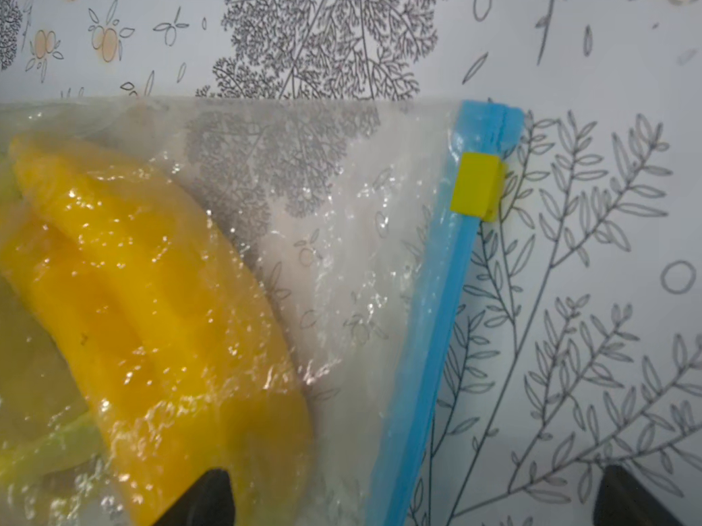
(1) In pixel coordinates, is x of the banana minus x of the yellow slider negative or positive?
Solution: Negative
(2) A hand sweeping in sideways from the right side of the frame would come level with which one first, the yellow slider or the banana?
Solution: The yellow slider
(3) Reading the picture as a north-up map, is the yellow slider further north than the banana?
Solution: Yes
